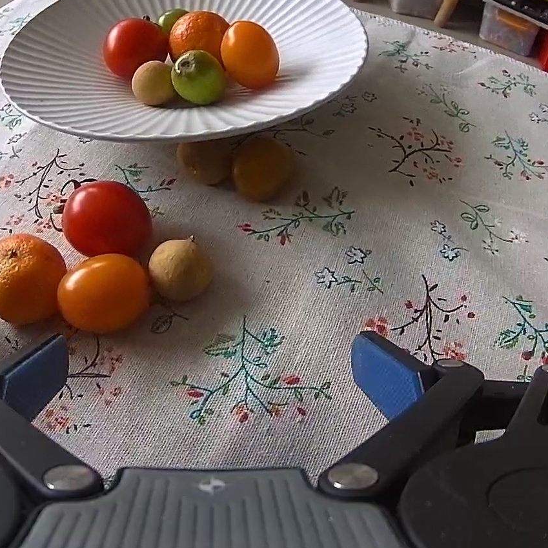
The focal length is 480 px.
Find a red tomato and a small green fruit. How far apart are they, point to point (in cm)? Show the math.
Red tomato: at (104, 213), depth ≈ 18.4 cm
Small green fruit: at (197, 77), depth ≈ 23.4 cm
Difference in the image plane ≈ 7.8 cm
Depth difference = 23.4 − 18.4 = 5.0 cm
Straight-line distance = √(difference in the image plane² + depth difference²) = √(7.8² + 5.0²) = 9.3 cm
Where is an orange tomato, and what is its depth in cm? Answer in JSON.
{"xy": [247, 47], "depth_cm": 23.6}
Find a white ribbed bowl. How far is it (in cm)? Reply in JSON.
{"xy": [57, 79], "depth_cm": 25.5}
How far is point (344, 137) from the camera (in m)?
0.247
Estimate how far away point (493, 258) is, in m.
0.196
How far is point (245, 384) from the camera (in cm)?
16.5
